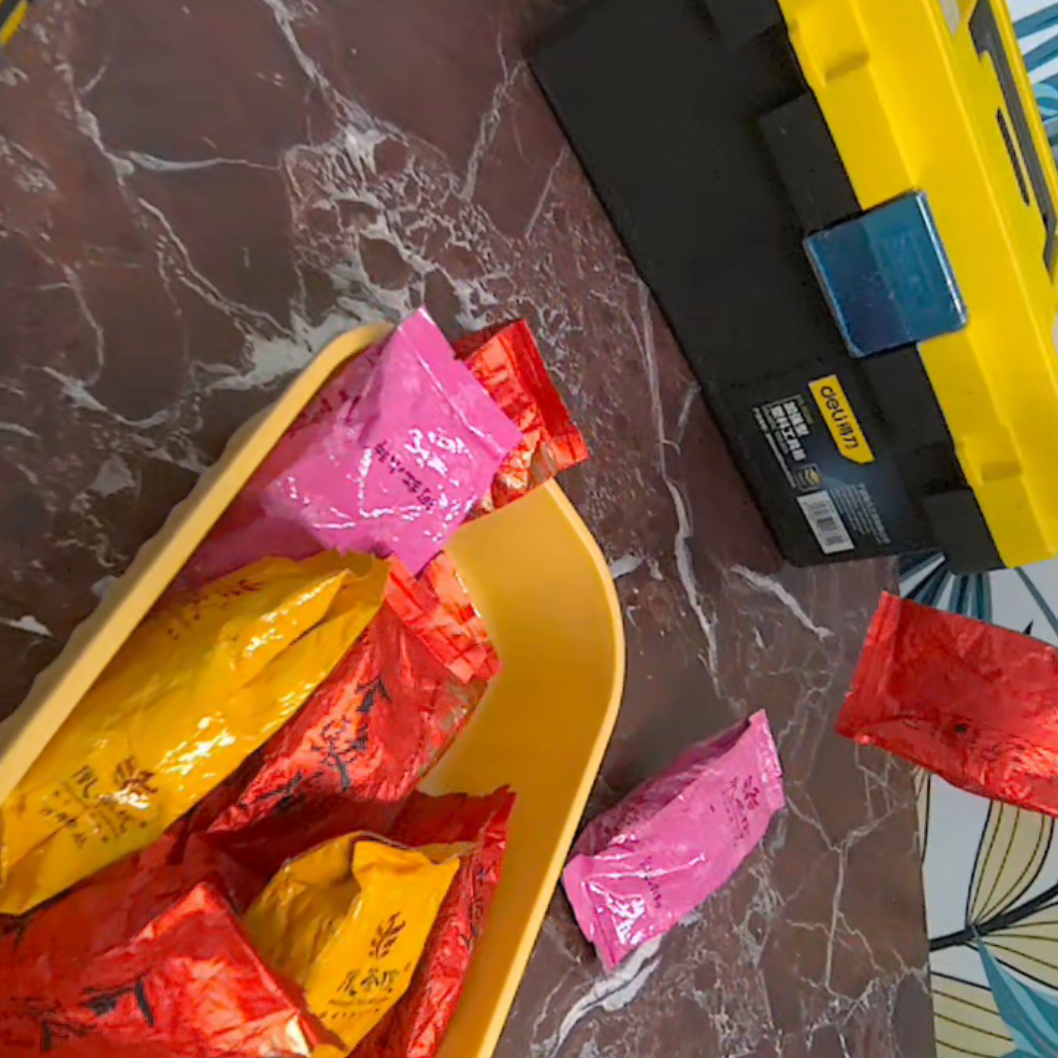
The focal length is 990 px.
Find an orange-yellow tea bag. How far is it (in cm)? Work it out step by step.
Location: (231, 651)
Edge pixels: (101, 675), (212, 786)
Size in pixels = √((212 − 101)² + (786 − 675)²) = 157 px
Physical size ≈ 3.5 cm
Depth = focal length × physical size / size in pixels = 990 × 3.5 / 157 = 22.1 cm
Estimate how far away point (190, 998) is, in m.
0.214
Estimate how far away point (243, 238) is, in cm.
35.1
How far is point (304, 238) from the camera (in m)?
0.371
